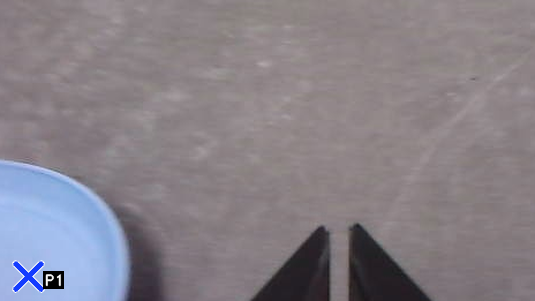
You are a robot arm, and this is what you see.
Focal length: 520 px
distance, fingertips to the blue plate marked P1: 21 cm
